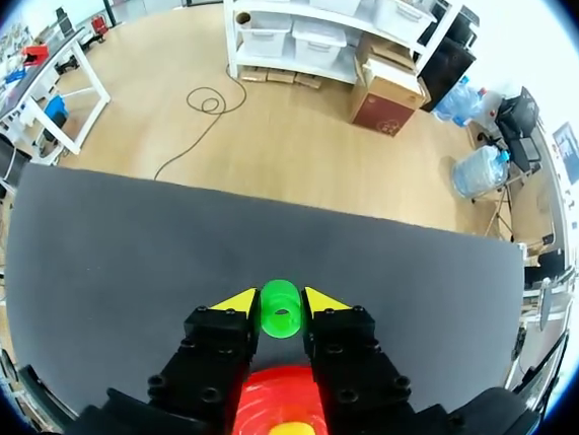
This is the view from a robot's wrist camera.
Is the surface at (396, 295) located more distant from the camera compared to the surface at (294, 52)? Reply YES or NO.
NO.
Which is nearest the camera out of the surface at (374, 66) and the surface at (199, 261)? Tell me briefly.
The surface at (199, 261), I think.
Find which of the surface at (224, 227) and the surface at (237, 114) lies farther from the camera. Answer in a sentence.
The surface at (237, 114) sits farther back.
